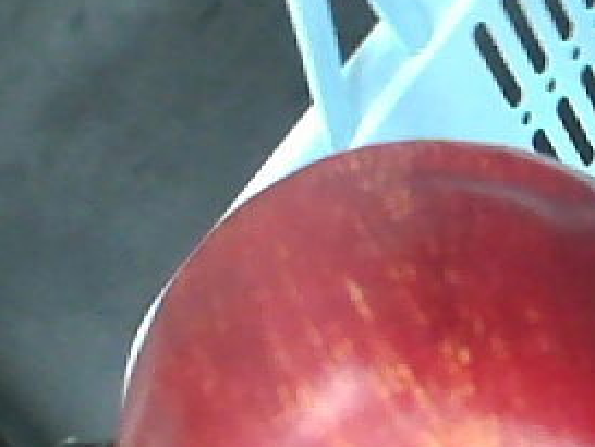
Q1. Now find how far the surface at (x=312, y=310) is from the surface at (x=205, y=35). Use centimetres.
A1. About 54.4 centimeters.

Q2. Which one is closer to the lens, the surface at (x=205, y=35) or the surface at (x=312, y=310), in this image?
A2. The surface at (x=312, y=310).

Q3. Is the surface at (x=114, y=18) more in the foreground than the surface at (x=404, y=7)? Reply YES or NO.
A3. NO.

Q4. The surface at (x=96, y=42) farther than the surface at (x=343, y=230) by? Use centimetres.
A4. About 55.8 centimeters.

